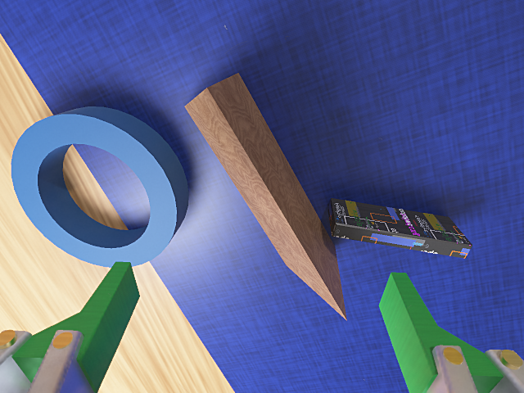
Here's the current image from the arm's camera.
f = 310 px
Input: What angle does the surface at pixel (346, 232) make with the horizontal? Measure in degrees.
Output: 0°
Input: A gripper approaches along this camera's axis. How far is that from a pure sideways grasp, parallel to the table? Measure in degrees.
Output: 63°
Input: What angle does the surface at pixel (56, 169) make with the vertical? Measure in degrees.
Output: 0°
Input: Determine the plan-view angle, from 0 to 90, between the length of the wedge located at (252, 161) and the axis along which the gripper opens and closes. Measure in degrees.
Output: 58°
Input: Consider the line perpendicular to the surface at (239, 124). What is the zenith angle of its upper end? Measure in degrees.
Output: 90°
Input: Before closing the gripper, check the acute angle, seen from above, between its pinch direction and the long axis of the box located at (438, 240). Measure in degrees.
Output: 5°
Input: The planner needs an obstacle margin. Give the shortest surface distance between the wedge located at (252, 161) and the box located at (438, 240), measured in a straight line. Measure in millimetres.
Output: 8 millimeters
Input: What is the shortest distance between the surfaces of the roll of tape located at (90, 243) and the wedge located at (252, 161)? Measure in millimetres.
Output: 24 millimeters
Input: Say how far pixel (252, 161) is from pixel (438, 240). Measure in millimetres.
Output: 120 millimeters
